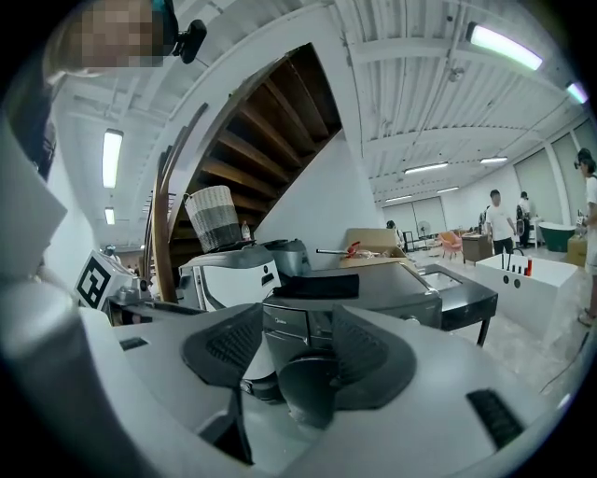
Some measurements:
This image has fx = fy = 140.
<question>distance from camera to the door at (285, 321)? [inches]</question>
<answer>Roughly 17.2 in.</answer>
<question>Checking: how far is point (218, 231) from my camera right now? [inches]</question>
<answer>Roughly 35.8 in.</answer>
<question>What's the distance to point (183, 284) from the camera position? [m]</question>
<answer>Roughly 0.823 m.</answer>
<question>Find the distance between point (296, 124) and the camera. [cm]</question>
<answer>Roughly 125.3 cm.</answer>
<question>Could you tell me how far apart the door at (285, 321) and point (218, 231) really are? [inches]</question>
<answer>Roughly 30.5 in.</answer>
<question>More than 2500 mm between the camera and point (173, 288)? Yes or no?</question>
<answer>No.</answer>
